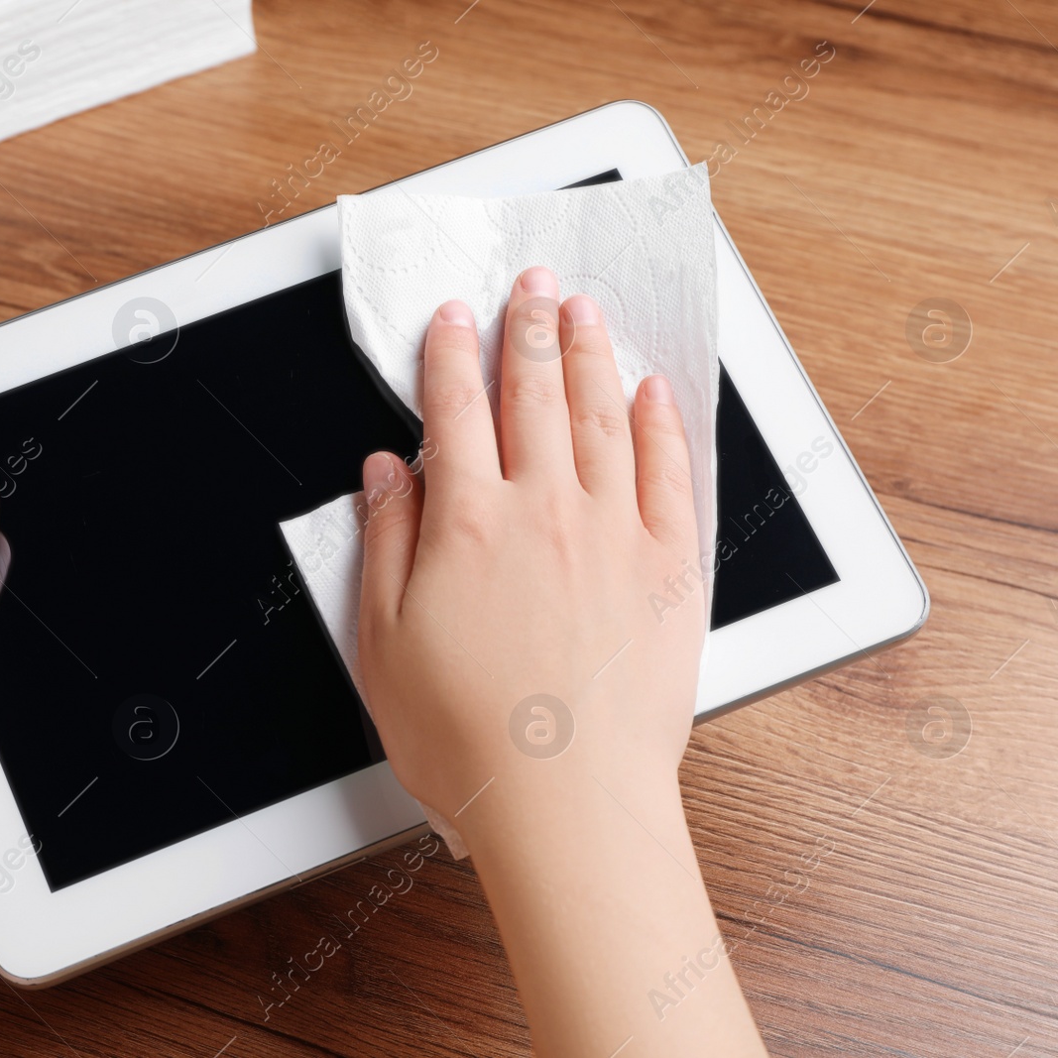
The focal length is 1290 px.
From where this photo was taken, how far away is the black tablet screen?
~13.2 inches.

the depth at the white tablet located at (205,594)?
~13.1 inches.

What is the direct line distance between the crumpled paper towel located at (481,269) and the black tablet screen located at (201,573)?
~4.2 inches.

